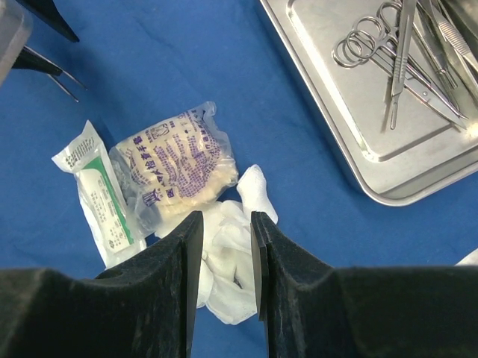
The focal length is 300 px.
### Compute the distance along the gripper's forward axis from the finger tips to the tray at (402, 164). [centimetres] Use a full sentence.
In the pointing direction, the distance still to close between the jaws and the tray at (402, 164) is 9.4 centimeters.

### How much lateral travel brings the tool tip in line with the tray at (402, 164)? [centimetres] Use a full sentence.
The lateral move that lines the hand up with the tray at (402, 164) is 15.3 centimeters right.

